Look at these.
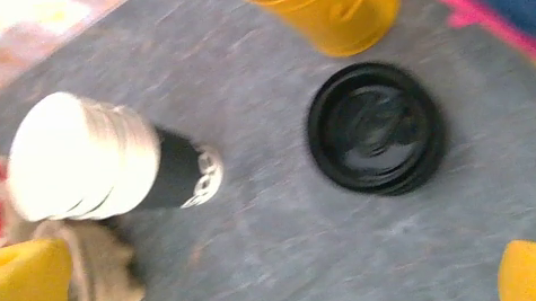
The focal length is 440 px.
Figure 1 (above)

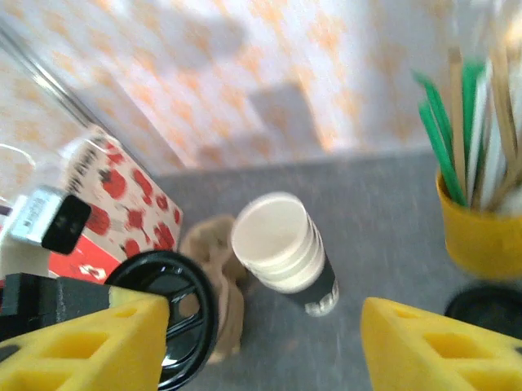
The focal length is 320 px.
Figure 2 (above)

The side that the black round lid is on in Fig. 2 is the left.
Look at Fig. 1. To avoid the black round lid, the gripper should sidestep left.
